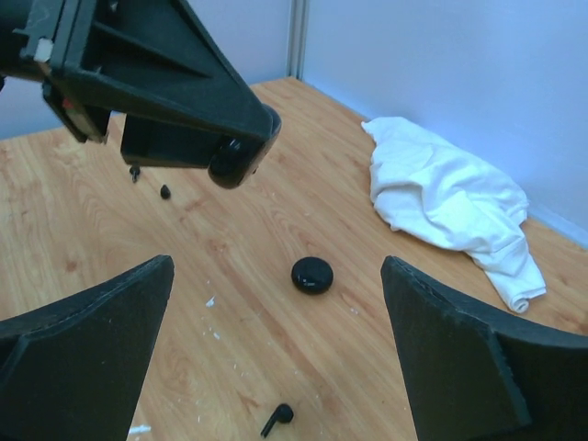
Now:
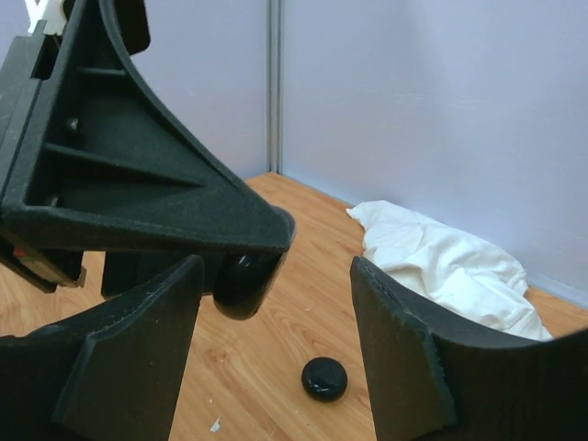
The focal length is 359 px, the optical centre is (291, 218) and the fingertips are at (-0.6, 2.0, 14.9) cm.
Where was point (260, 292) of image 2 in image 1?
[244, 167]
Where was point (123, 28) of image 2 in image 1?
out of view
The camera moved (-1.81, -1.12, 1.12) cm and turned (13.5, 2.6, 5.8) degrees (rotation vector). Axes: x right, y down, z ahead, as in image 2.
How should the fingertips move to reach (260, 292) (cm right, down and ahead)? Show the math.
In image 1: (244, 167)
Lens distortion: small
Without the rotation = (244, 167) rotated by (-13.5, -2.6, -5.8) degrees = (227, 258)
Disparity in y = 258 - 292 = -34 px
Pixels from centre = 258 - 218 = 40 px
Depth = (focal length · move down - pixels from centre · move ahead) / disparity = (359 · (-1.12) - 40 · 1.12) / (-34) = (-402.08 - 44.8) / (-34) = -446.88 / (-34) = 13.1 cm
Right of the camera = (x - centre x) · depth / focal length = (260 - 291) · 13.1 / 359 = -1.1 cm
Down from the camera = (y - centre y) · depth / focal length = (292 - 218) · 13.1 / 359 = 2.7 cm
Offset = (right, down, depth) - fingertips = (-1.1, 2.7, 13.1) - (-0.6, 2.0, 14.9) = (-0.5, 0.7, -1.8) cm
Between the fingers? yes
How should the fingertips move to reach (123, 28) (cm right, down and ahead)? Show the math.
In image 1: out of view, so can't triangulate
Depth ≈ 19.1 cm
Right of the camera ≈ -9.1 cm
Down from the camera ≈ -10.3 cm
Offset = (right, down, depth) - fingertips = (-9.1, -10.3, 19.1) - (-0.6, 2.0, 14.9) = (-8.5, -12.3, 4.2) cm
Between the fingers? no
